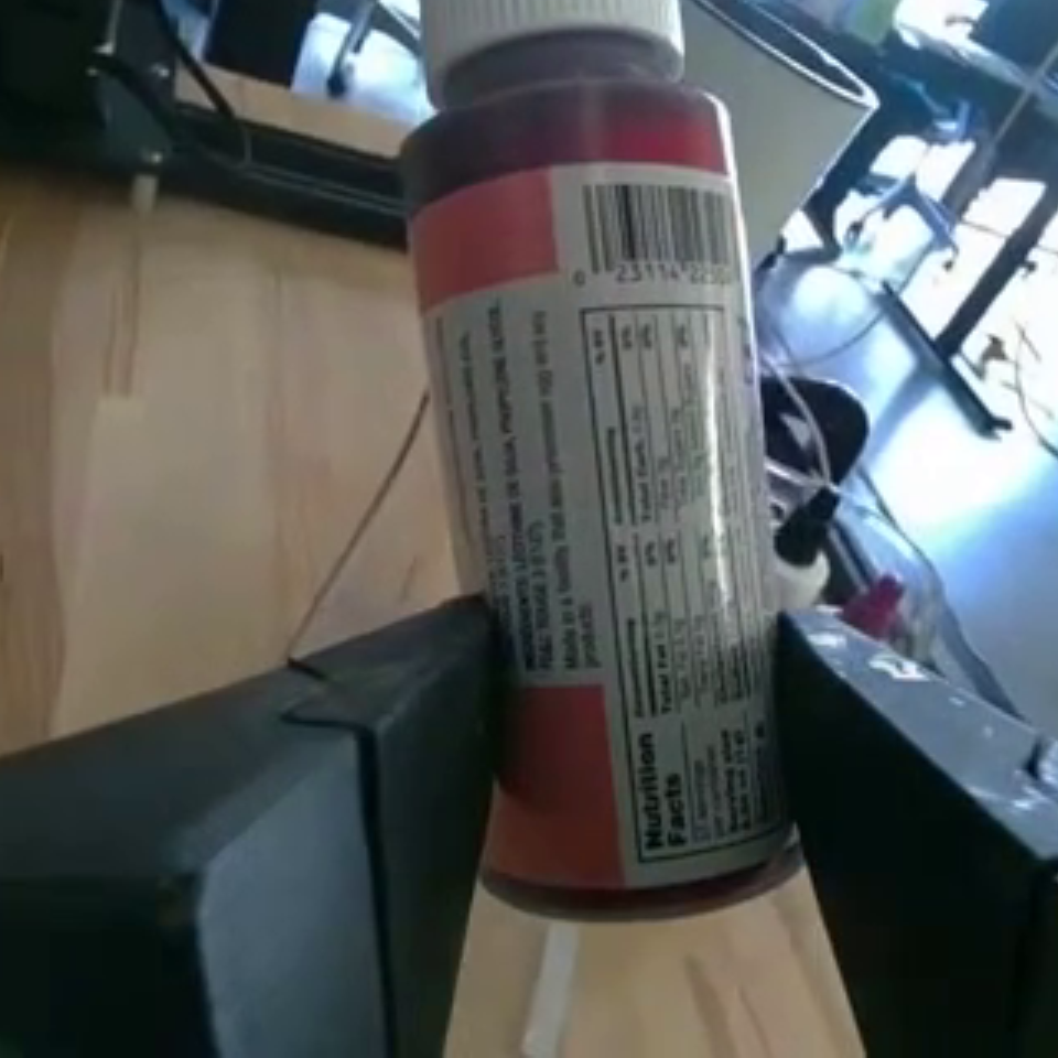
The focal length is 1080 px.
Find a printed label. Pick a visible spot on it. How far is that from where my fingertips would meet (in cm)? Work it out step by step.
Where the fingertips would meet: at (649, 650), depth ~ 10.9 cm
Printed label: at (576, 411), depth ~ 9.7 cm
Forward = object depth - fingertip depth = 9.7 - 10.9 = -1.2 cm
Right of the fingertips ~ -0.8 cm
Down from the fingertips ~ -2.4 cm
Distance = sqrt(forward**2 + right**2 + down**2) = sqrt((-1.2)**2 + (-0.8)**2 + (-2.4)**2) = 2.8 cm
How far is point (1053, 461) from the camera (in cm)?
296.9
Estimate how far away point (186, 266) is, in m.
0.496
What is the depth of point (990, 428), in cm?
298.1
